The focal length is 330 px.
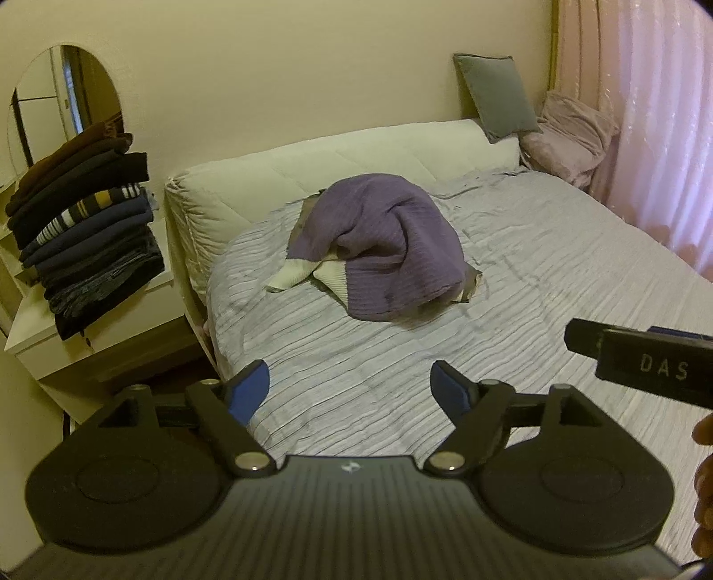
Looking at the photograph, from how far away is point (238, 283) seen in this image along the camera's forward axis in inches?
30.81

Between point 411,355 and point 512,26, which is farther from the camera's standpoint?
point 512,26

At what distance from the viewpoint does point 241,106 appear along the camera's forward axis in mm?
862

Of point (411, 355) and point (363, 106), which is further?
point (363, 106)

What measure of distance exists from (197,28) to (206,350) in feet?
3.176

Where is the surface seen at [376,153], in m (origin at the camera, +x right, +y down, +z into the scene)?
(0.084, -0.462, 1.044)

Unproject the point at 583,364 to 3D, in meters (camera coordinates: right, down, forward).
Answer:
(0.515, 0.162, 0.593)

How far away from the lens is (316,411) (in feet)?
1.751

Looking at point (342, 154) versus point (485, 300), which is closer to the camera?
point (485, 300)

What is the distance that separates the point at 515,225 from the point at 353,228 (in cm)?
65.2

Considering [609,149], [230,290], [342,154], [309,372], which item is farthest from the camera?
[609,149]

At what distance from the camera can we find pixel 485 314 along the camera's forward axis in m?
0.726

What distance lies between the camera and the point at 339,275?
2.203 feet

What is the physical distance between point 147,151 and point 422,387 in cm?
95.2

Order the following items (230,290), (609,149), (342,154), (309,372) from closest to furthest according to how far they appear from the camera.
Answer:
(309,372), (230,290), (342,154), (609,149)

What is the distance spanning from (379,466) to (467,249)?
88.7 cm

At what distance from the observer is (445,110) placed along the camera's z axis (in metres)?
1.284

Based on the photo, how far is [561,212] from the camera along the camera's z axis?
1.079m

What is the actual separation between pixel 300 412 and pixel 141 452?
49.8cm

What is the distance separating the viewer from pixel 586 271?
826 mm

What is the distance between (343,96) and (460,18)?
2.361ft

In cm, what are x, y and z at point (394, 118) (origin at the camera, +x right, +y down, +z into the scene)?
(16.7, -67.8, 117.4)

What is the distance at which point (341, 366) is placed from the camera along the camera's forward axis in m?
0.610
